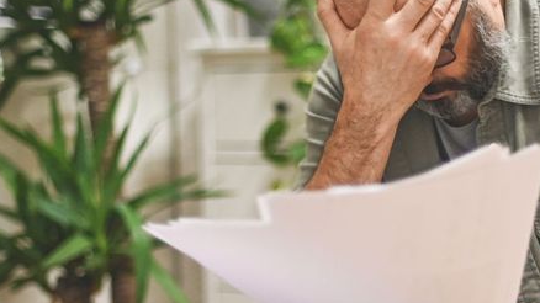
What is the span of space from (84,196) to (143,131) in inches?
20.0

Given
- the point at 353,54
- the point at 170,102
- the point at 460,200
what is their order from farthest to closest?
1. the point at 170,102
2. the point at 353,54
3. the point at 460,200

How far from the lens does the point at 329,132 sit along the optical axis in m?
1.41

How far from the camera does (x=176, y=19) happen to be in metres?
2.66

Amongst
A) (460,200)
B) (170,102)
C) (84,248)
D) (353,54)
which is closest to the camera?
(460,200)

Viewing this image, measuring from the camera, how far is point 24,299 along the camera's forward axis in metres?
2.36

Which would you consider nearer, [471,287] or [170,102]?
[471,287]

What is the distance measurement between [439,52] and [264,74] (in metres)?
1.14

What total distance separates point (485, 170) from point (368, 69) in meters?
0.53

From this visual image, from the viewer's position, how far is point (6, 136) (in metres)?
2.36

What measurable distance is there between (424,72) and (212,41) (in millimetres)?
1327

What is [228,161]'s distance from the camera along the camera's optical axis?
94.0 inches

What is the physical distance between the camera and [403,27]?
47.1 inches

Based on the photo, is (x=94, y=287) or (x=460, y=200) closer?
(x=460, y=200)

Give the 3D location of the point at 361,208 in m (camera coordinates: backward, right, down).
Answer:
(-0.72, 0.06, 0.04)

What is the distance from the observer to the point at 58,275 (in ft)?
7.67

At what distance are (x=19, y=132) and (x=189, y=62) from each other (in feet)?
1.99

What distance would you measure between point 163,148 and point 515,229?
192 centimetres

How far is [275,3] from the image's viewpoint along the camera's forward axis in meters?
2.53

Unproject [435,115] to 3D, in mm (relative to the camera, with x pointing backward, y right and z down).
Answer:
(-1332, 192, -43)

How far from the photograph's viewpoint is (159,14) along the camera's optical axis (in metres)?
2.67

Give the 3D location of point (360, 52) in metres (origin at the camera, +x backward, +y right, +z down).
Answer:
(-1.22, 0.10, -0.10)

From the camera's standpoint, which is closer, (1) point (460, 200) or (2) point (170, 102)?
(1) point (460, 200)
